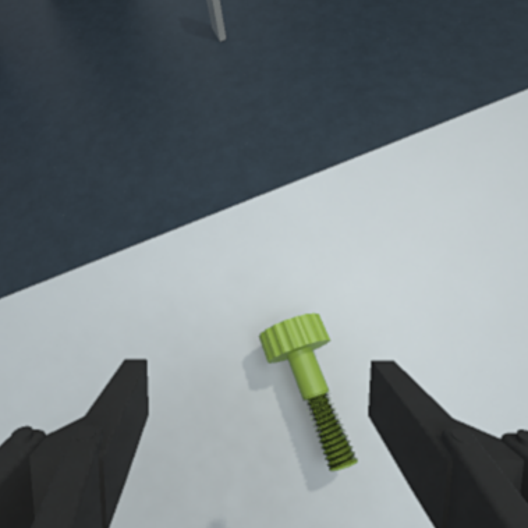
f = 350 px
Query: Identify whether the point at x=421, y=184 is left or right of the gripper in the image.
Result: right
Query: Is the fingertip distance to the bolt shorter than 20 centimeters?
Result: yes
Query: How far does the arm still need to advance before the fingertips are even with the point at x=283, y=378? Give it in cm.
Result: 13.6 centimeters
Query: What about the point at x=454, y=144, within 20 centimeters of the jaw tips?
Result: no
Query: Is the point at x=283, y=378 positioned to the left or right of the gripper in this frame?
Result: right
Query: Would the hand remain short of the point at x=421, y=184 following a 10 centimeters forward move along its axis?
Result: yes
